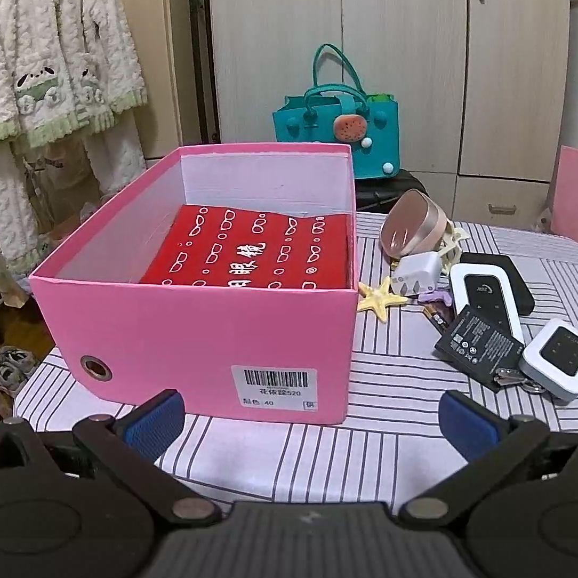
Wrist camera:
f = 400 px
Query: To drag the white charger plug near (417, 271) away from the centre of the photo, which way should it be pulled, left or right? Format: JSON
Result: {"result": "right"}
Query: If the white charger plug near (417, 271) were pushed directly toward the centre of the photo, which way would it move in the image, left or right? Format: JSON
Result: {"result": "left"}
